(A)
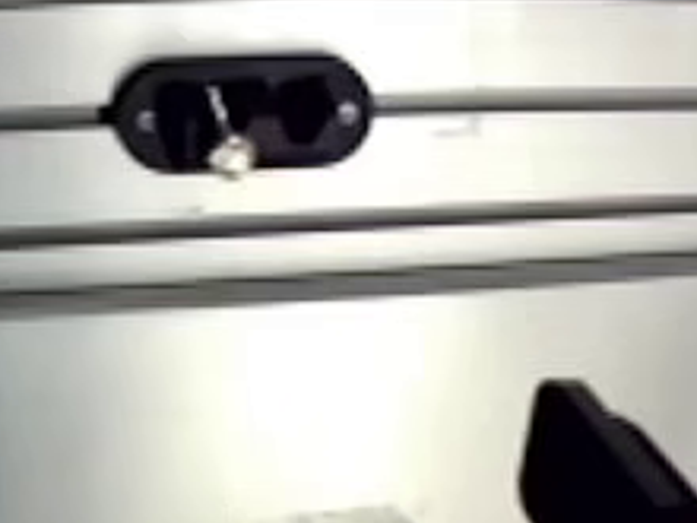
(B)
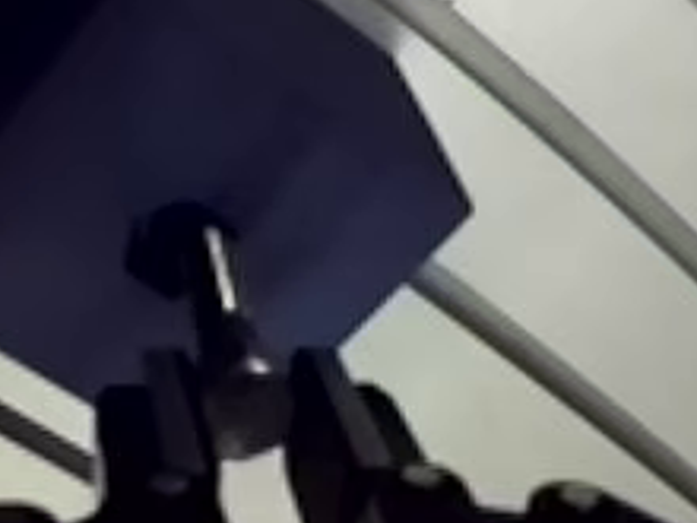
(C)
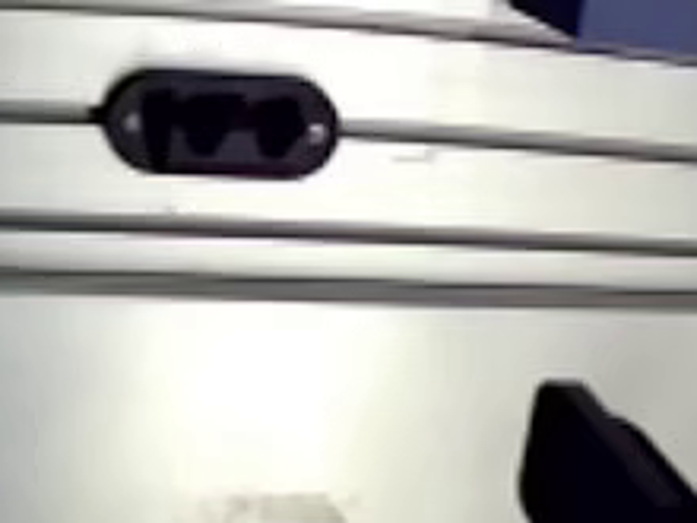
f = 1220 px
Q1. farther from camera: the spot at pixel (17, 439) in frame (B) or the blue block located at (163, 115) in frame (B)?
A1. spot at pixel (17, 439) in frame (B)

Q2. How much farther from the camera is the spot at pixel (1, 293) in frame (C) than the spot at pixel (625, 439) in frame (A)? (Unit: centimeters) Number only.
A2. 36.5

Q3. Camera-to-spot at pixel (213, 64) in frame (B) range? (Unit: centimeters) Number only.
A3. 19.4

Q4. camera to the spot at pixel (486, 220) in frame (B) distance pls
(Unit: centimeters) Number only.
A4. 30.0

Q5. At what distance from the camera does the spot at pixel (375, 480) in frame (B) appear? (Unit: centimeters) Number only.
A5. 14.4

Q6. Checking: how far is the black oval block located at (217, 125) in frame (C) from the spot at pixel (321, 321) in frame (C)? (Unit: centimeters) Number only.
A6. 11.2

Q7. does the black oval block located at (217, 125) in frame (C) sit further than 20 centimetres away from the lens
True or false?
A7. True.

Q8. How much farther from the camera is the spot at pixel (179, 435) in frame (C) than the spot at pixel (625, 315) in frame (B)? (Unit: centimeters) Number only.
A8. 25.3

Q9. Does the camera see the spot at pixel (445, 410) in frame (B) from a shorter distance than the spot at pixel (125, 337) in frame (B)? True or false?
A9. False.

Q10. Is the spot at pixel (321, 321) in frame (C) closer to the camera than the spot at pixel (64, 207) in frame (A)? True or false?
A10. False.

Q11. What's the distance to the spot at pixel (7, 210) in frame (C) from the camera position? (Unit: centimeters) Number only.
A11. 52.2

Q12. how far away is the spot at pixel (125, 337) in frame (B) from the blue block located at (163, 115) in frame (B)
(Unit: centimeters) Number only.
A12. 4.4

